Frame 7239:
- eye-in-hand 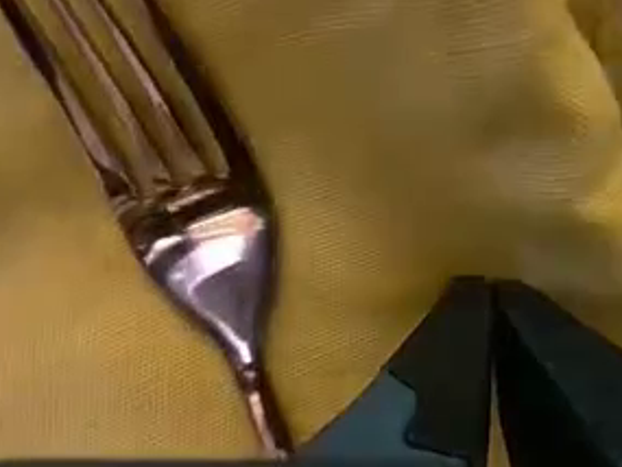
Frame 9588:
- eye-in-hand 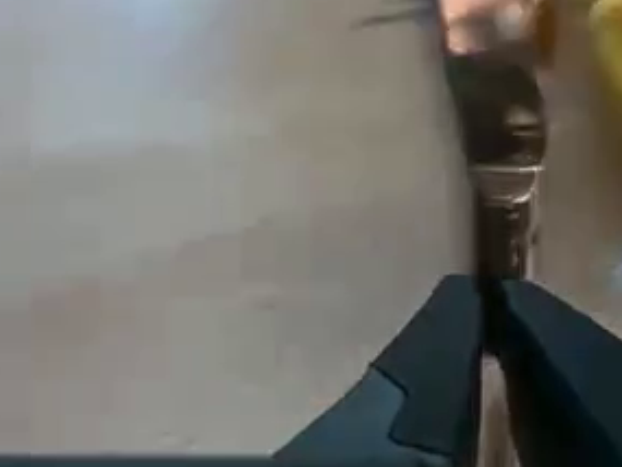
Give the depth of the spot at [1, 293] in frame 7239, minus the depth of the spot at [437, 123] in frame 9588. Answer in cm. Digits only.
2.2
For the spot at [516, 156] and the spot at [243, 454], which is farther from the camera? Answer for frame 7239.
spot at [243, 454]
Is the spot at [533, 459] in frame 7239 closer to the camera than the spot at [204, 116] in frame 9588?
yes
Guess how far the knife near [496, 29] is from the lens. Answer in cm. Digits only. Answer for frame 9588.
9.2
